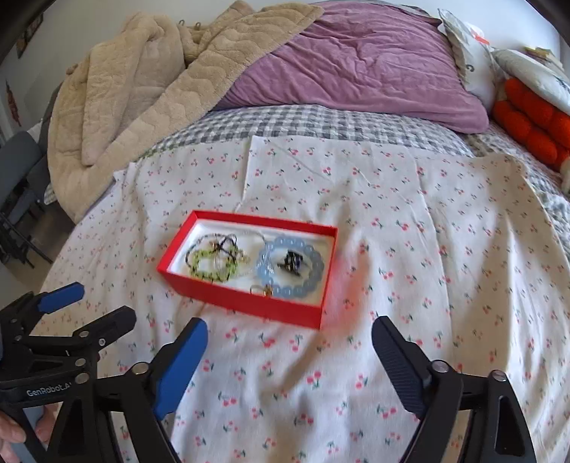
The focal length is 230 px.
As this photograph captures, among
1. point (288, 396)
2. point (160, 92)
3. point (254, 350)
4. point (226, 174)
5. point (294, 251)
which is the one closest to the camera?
point (288, 396)

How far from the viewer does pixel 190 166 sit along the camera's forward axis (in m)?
0.408

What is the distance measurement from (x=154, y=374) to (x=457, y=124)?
2.398ft

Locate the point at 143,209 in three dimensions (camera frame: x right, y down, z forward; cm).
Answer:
(-24.2, -4.3, 34.7)

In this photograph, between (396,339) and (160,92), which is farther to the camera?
(160,92)

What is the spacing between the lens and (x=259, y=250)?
0.243 m

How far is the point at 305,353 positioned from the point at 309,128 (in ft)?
1.263

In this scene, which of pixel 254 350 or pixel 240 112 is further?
pixel 240 112

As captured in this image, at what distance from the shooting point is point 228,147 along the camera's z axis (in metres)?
0.399

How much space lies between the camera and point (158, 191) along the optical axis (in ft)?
1.254

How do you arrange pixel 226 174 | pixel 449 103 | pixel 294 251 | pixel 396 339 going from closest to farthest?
pixel 396 339 < pixel 294 251 < pixel 226 174 < pixel 449 103

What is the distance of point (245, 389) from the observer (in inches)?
7.11

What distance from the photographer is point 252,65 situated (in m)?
0.506

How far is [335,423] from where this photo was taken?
147mm

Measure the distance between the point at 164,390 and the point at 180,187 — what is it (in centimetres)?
39.2

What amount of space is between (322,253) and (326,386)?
13.1cm

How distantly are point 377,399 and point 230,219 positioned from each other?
0.810 ft

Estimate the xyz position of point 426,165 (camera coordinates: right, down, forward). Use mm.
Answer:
(235, -117, 328)

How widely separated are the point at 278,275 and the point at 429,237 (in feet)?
0.669

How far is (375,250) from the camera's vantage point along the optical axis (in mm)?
261

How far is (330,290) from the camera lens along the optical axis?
9.67 inches

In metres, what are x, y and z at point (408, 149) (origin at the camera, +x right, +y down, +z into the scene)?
(0.218, -0.152, 0.359)

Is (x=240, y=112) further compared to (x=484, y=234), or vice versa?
(x=240, y=112)
